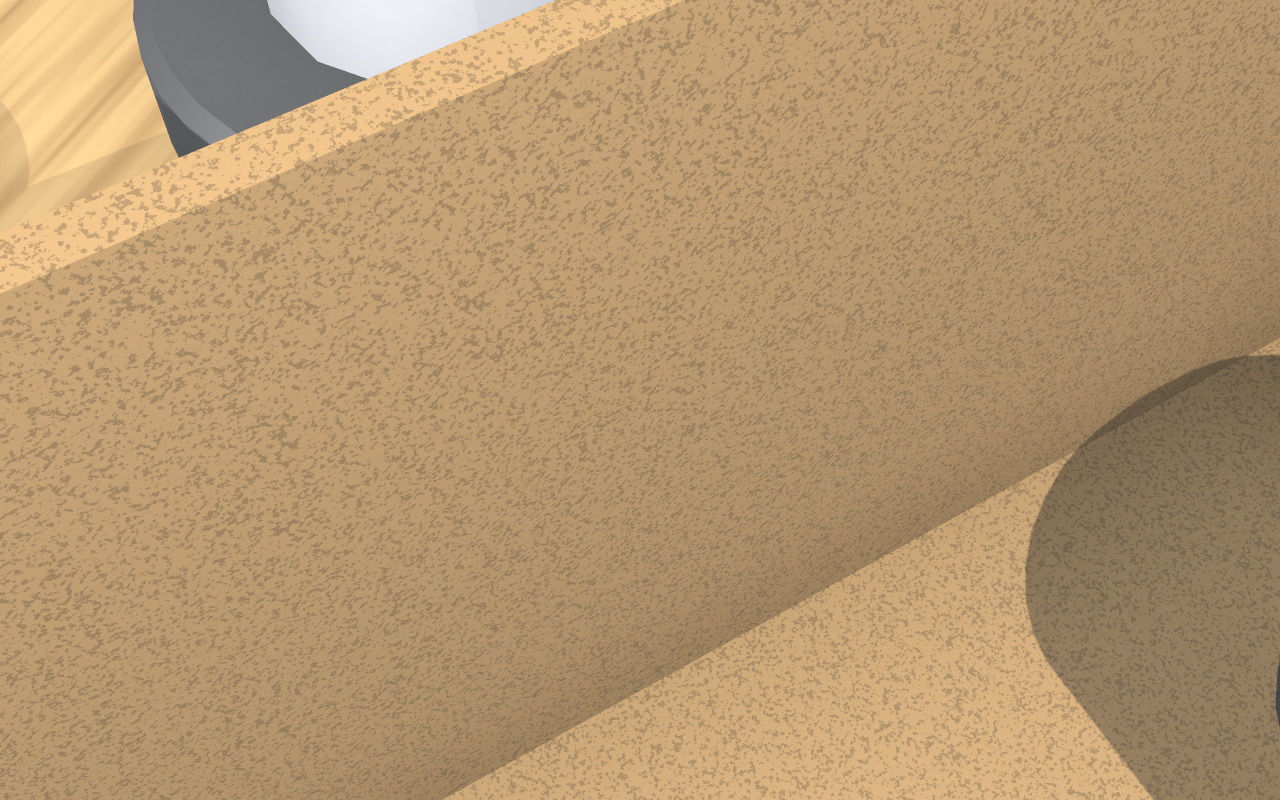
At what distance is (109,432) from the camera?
183 mm

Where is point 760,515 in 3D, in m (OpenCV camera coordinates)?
(0.020, 0.019, 0.288)

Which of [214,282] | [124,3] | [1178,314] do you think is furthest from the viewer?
[124,3]

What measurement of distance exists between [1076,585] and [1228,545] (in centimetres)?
3.2

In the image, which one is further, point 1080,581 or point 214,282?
point 1080,581

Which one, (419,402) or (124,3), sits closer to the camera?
(419,402)

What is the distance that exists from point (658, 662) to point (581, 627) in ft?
0.11

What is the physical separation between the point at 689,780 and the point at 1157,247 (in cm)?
12.4

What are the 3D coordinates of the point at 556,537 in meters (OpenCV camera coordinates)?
(-0.012, 0.020, 0.255)

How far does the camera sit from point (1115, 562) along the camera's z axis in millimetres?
331

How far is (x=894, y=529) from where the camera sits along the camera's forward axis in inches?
12.78

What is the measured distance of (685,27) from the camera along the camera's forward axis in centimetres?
18.4

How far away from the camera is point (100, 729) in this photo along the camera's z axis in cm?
22.7

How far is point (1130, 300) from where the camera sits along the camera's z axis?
30.3 cm

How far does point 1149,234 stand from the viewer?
0.29 metres

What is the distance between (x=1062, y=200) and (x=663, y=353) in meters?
0.07

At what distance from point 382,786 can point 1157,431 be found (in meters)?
0.17

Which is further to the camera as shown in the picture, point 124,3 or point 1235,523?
point 124,3

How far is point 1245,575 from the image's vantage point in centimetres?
32.9

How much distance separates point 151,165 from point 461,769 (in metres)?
0.17

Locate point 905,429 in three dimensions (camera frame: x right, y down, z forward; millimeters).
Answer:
(45, 5, 293)

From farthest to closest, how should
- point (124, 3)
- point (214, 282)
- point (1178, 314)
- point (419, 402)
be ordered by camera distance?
point (124, 3), point (1178, 314), point (419, 402), point (214, 282)

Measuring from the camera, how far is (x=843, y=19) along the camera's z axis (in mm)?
197
